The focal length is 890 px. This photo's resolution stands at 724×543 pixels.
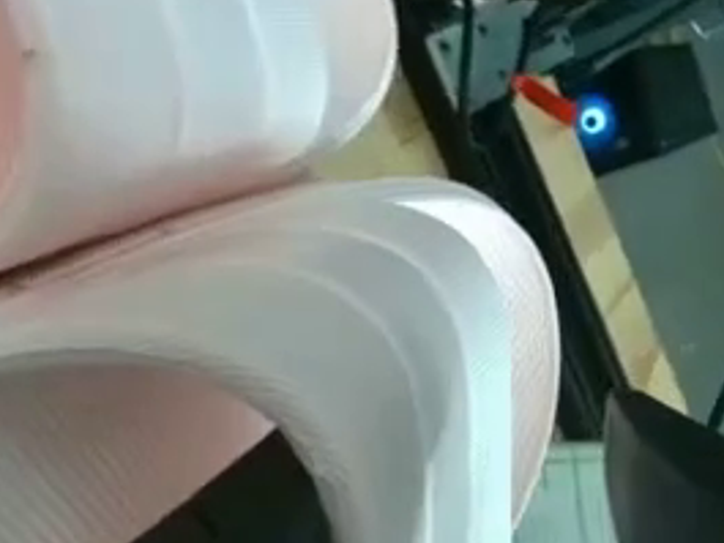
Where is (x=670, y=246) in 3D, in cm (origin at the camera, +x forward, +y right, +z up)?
(298.9, 105.8, 8.4)

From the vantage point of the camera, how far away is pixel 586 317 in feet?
1.937

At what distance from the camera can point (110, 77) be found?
0.333 feet

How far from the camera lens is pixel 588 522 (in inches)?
17.11

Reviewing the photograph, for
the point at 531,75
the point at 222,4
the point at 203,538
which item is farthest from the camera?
the point at 531,75

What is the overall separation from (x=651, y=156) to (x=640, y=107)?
0.352ft

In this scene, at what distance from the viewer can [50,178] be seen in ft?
0.327

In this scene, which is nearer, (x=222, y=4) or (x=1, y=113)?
(x=1, y=113)

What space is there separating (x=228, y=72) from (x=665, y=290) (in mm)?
2946

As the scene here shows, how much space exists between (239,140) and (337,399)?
5.7 cm

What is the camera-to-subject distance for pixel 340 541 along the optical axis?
0.087 metres

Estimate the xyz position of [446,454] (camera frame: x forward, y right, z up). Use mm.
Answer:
(107, 10, -22)

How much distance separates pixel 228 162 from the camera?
5.22 inches

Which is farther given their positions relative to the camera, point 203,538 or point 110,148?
point 110,148

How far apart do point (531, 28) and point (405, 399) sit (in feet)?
1.621

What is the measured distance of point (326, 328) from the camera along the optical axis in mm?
97

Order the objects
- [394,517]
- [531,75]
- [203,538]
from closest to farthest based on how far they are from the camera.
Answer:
1. [203,538]
2. [394,517]
3. [531,75]

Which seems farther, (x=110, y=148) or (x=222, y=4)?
(x=222, y=4)

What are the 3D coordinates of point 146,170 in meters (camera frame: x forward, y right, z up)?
(0.111, -0.026, 0.012)

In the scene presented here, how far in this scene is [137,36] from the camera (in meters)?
0.106

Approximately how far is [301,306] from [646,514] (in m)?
0.042

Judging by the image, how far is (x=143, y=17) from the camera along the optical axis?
10.8cm
